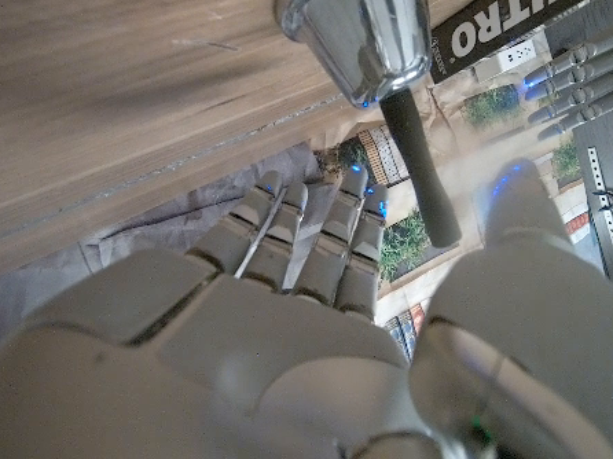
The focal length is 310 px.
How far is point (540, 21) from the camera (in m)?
0.233
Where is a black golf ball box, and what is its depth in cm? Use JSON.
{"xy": [518, 7], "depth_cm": 23.7}
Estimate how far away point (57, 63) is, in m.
0.104
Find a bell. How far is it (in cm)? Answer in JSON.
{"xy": [360, 26], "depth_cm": 11.7}
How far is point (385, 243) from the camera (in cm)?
67.2
